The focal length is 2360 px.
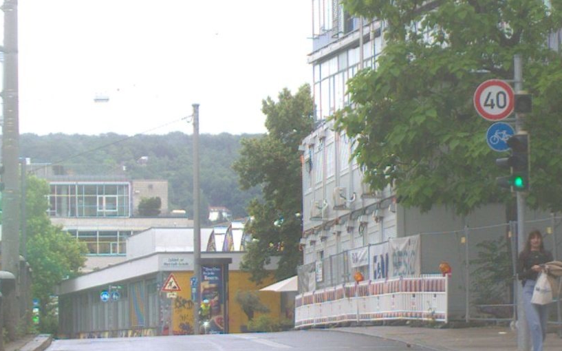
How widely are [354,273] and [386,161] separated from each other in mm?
13323

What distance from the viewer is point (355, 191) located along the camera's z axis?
201 ft

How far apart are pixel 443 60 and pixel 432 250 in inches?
192

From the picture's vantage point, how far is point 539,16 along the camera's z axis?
49.0m

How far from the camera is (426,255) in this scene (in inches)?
2082

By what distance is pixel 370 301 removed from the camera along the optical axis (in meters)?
60.7

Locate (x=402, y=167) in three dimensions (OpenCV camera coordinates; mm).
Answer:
(2664, -166, 51539)

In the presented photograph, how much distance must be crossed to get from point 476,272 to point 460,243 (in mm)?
776

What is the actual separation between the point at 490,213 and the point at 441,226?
1187 mm

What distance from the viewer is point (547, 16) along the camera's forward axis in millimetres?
50321

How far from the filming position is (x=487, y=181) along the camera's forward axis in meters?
48.9

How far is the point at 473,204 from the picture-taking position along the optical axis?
180 feet

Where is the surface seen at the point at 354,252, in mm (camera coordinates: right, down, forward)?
(2040, 2101, 65023)

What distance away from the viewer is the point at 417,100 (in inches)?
1953

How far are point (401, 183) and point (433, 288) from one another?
7.81 ft

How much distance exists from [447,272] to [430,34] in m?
6.28

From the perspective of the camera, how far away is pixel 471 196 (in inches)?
2020

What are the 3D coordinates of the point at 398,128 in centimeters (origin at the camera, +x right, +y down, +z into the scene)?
(247, -99, 4972)
